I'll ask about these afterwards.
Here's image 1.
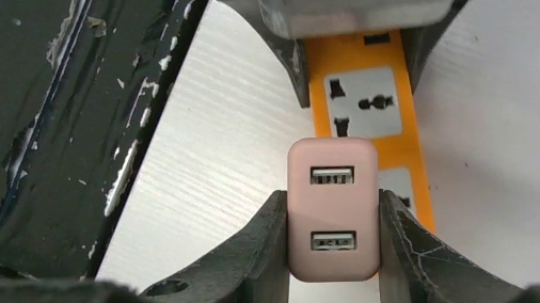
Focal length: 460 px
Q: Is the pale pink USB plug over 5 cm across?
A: Nope.
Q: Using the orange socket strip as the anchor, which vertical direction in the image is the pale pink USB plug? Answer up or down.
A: down
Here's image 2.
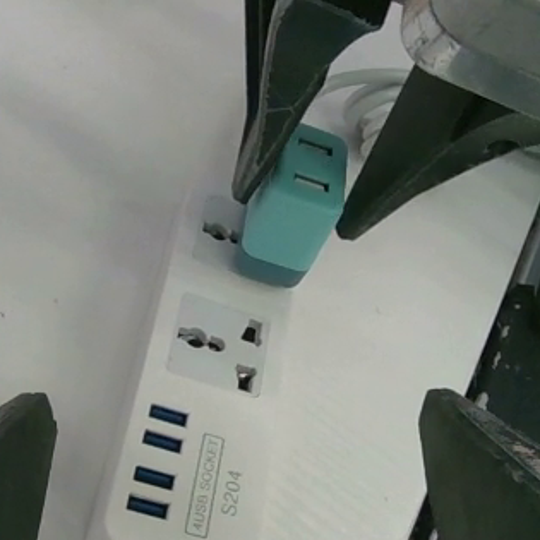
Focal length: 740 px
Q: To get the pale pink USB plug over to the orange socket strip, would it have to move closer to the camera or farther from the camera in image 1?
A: farther
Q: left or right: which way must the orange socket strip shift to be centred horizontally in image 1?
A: left
